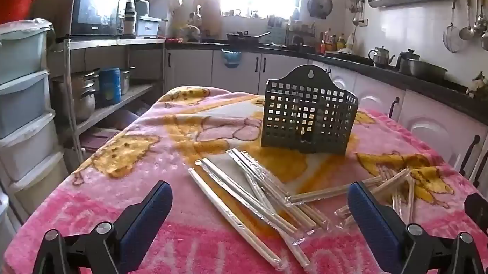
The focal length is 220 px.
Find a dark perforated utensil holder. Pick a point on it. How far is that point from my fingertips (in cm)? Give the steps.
Where the fingertips would meet: at (258, 181), depth ≈ 13.1 cm
Dark perforated utensil holder: at (308, 115), depth ≈ 39.0 cm
Ahead = object depth − fingertip depth = 39.0 − 13.1 = 25.9 cm
Right of the fingertips ≈ 9.2 cm
Down from the fingertips ≈ -5.4 cm
Distance = √(ahead² + right² + down²) = √(25.9² + 9.2² + (-5.4)²) = 28.0 cm
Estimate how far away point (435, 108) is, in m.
0.52
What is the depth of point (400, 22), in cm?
124.5
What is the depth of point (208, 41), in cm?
209.1
